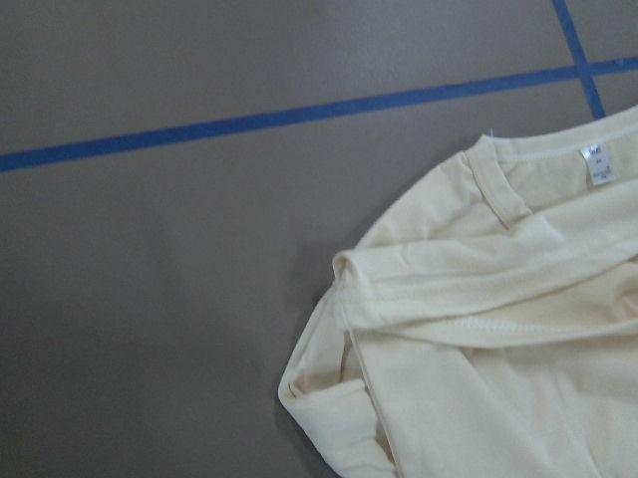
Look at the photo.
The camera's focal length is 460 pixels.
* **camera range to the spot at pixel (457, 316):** 256 mm
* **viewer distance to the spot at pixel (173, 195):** 259 mm
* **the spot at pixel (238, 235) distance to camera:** 260 mm
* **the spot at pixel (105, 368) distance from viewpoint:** 238 mm
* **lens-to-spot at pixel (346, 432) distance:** 237 mm
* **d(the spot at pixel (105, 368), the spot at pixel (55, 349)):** 27 mm
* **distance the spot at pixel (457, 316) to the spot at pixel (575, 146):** 143 mm
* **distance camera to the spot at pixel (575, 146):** 299 mm
